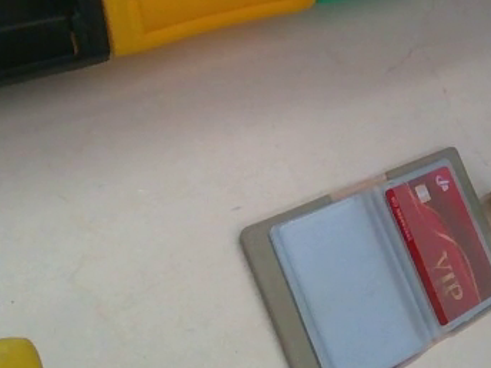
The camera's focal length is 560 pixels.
If arms enter from the left and right edges of the photo and the nearer arm always does the grasp, should the right arm take the card holder near x=380, y=267?
Yes
Is it false that the card holder near x=380, y=267 sits left of the photo's centre?
Yes
